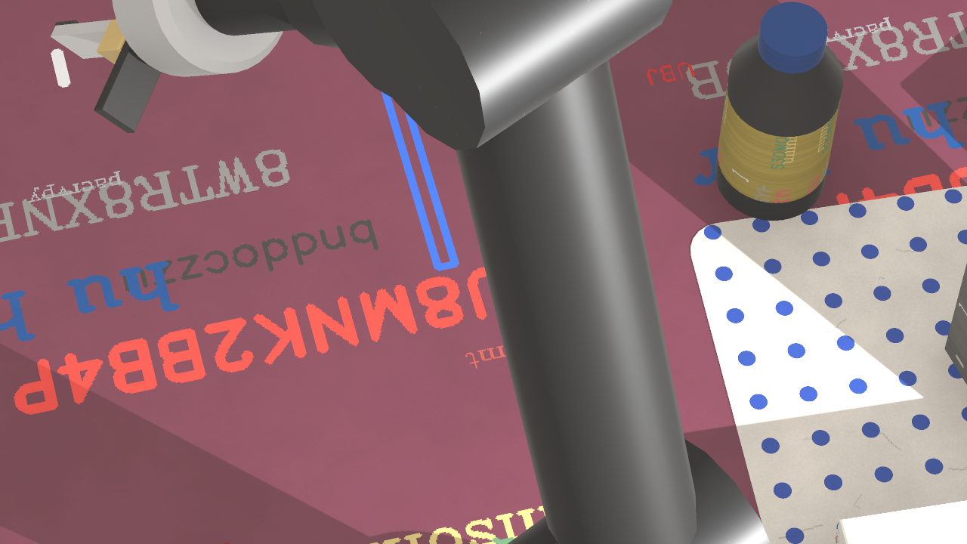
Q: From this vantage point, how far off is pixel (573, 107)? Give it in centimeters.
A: About 116 cm
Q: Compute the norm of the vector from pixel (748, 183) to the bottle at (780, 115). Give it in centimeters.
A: About 6 cm
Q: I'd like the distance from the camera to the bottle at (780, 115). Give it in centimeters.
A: About 155 cm
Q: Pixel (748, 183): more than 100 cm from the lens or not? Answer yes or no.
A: Yes
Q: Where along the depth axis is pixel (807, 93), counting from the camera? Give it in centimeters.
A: About 155 cm
